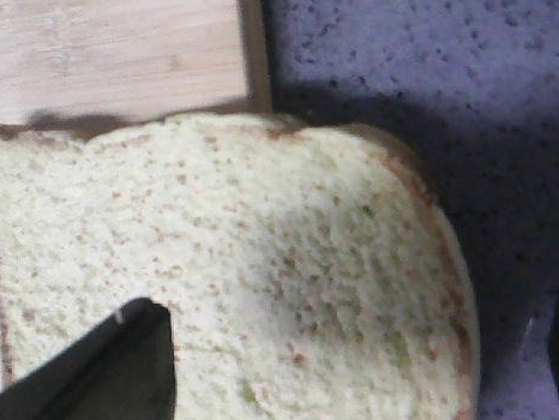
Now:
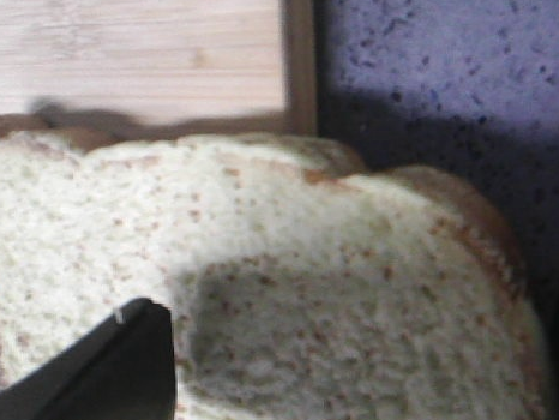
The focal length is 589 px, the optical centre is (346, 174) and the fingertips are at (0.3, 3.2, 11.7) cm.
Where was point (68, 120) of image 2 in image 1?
[64, 124]
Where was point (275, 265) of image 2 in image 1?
[249, 209]
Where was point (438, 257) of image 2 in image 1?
[372, 181]
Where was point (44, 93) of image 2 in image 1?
[41, 106]
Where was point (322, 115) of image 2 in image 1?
[276, 104]
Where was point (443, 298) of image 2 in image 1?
[379, 213]
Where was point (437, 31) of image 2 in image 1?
[359, 30]
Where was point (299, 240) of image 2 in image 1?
[267, 186]
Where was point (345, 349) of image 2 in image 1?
[309, 269]
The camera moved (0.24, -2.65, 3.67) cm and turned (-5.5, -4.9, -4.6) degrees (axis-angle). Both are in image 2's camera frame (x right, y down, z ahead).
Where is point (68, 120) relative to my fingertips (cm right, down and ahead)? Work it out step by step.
Match in image 1: (64, 124)
Lens distortion: small
Without the rotation = (64, 124) rotated by (5.5, 4.9, 4.6) degrees = (127, 49)
Parallax in y = 49 - 120 = -71 px
Pixels from centre = 49 - 174 = -125 px
Depth = (focal length · move down - pixels from centre · move ahead) / parallax = (589 · (-2.65) - (-125) · 3.67) / (-71) = (-1560.85 - (-458.75)) / (-71) = -1102.1 / (-71) = 15.5 cm
Right of the camera = (x - centre x) · depth / focal length = (68 - 346) · 15.5 / 589 = -7.3 cm
Down from the camera = (y - centre y) · depth / focal length = (120 - 174) · 15.5 / 589 = -1.4 cm
From the fingertips = (right, down, depth) - fingertips = (-7.3, -1.4, 15.5) - (0.3, 3.2, 11.7) = (-7.6, -4.6, 3.8) cm
Is that point where the fingertips would close? no
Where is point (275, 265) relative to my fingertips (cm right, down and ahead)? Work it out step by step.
Match in image 1: (249, 209)
Lens distortion: small
Without the rotation = (249, 209) rotated by (5.5, 4.9, 4.6) degrees = (300, 147)
Parallax in y = 147 - 265 = -118 px
Pixels from centre = 147 - 174 = -27 px
Depth = (focal length · move down - pixels from centre · move ahead) / parallax = (589 · (-2.65) - (-27) · 3.67) / (-118) = (-1560.85 - (-99.09)) / (-118) = -1461.76 / (-118) = 12.4 cm
Right of the camera = (x - centre x) · depth / focal length = (275 - 346) · 12.4 / 589 = -1.5 cm
Down from the camera = (y - centre y) · depth / focal length = (265 - 174) · 12.4 / 589 = 1.9 cm
From the fingertips = (right, down, depth) - fingertips = (-1.5, 1.9, 12.4) - (0.3, 3.2, 11.7) = (-1.8, -1.3, 0.7) cm
Is that point where the fingertips would close? maybe
